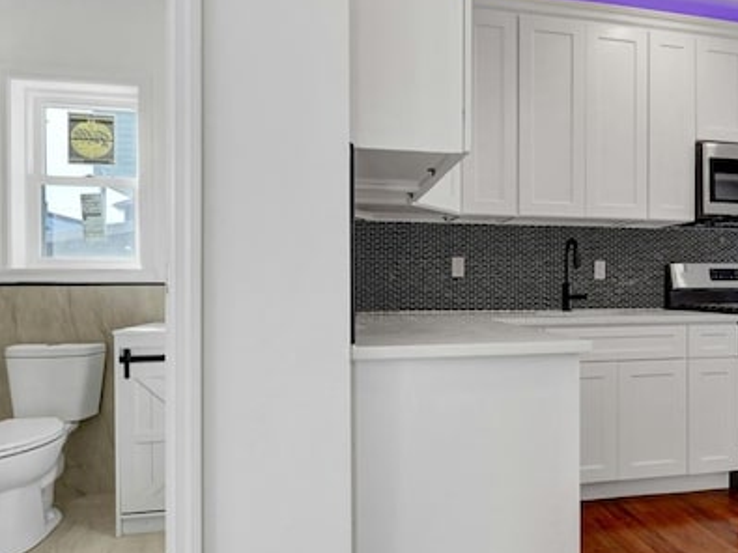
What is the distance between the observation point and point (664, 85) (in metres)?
2.93

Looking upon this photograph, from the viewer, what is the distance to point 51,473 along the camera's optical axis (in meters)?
2.60

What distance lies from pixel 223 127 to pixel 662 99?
260 centimetres

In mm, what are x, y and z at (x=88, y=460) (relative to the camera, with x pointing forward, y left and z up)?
(3059, 1379, -926)

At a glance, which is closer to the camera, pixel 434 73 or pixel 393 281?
pixel 434 73

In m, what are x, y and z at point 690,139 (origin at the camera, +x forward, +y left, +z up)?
(2.96, -1.78, 0.76)

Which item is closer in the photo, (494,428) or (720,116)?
(494,428)

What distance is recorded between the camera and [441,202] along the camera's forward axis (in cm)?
240

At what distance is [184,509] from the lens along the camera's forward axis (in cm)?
125

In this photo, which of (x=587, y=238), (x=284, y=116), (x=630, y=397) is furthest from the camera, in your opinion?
(x=587, y=238)

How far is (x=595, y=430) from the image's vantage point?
2608 mm

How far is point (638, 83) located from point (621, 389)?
1.63 m

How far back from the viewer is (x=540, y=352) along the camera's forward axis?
1.42 meters

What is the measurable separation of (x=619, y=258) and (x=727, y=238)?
2.53ft

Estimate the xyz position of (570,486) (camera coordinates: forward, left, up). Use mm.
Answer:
(1452, -540, -561)

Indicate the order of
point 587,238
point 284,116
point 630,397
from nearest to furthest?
point 284,116 → point 630,397 → point 587,238

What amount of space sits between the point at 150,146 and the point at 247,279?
2096mm

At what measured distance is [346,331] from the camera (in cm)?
130

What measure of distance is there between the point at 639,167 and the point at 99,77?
2.80 meters

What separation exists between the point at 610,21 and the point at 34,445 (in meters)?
3.26

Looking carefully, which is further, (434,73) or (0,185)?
(0,185)

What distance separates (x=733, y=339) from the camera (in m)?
2.69

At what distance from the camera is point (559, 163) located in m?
2.89
